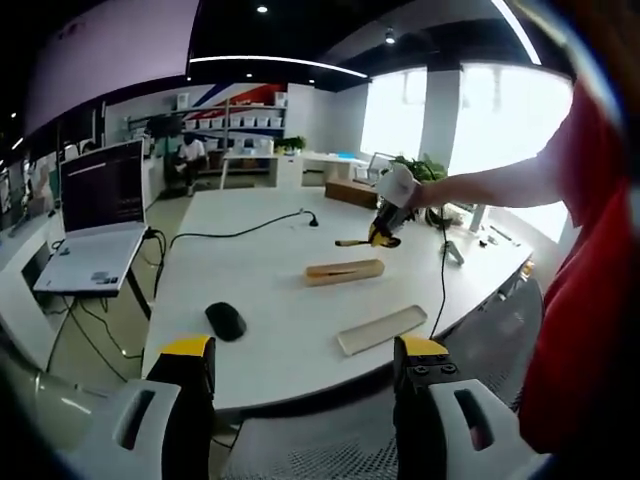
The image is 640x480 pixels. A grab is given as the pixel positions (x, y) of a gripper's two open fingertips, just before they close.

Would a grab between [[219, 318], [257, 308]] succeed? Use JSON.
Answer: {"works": false, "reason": "finger_hits_object"}

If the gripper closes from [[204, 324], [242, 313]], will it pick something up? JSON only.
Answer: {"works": true}

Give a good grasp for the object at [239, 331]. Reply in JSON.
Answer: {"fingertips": [[209, 332], [241, 312]]}

